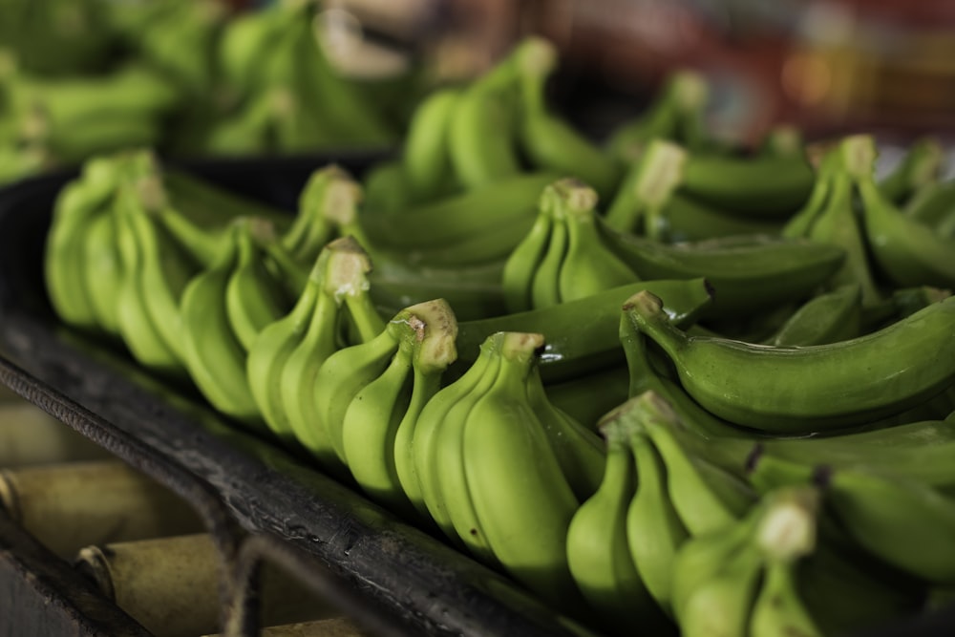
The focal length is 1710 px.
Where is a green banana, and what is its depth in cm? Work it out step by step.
Location: (519, 479)
Edge pixels: (502, 336), (542, 598)
Apparent size = sqrt((542 - 502)^2 + (598 - 336)^2) = 265 px
Actual size: about 10.5 cm
Depth = focal length * actual size / apparent size = 1710 * 10.5 / 265 = 67.8 cm
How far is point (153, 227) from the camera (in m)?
0.94
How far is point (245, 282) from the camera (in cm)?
85.2
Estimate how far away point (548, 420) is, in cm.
70.2
